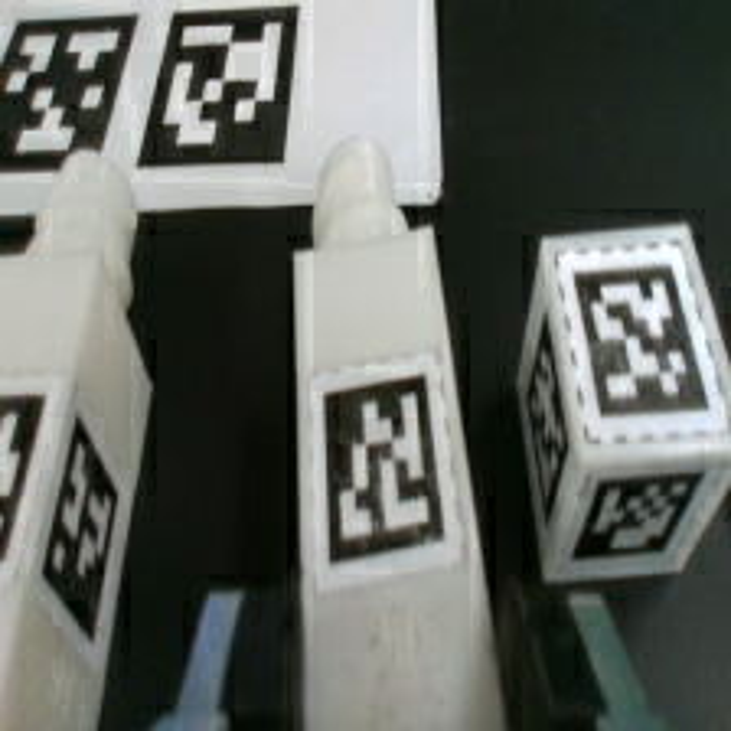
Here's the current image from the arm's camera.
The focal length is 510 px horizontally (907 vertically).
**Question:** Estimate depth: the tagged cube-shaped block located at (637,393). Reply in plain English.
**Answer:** Depth: 3.8 inches.

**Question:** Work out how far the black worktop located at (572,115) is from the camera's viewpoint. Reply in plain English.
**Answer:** Estimated at 6.5 inches.

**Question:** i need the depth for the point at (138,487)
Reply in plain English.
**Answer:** About 5.0 inches from the camera.

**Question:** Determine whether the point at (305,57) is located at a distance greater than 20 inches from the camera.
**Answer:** no

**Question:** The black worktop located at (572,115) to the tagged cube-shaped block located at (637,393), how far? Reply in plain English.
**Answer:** Best guess: 3.3 inches.

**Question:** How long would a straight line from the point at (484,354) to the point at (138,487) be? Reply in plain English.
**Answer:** Around 3.5 inches, point to point.

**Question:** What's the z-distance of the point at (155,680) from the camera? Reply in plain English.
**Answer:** Its depth is about 4.4 inches.

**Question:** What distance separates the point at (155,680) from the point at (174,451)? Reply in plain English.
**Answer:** About 1.3 inches, straight-line.

